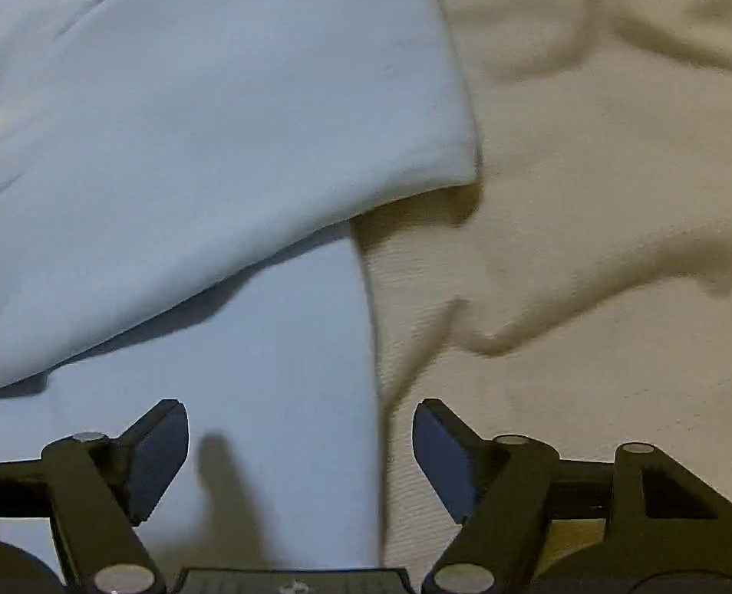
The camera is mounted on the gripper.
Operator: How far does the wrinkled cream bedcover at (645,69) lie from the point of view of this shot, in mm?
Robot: 169 millimetres.
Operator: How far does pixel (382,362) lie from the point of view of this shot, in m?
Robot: 0.163 metres.
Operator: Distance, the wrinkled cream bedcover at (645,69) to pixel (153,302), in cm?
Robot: 18.3 centimetres.
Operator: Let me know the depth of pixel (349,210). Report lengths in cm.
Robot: 17.2 centimetres.
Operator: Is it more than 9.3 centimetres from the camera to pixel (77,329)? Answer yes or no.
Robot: Yes.
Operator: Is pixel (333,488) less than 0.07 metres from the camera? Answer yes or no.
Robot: No.
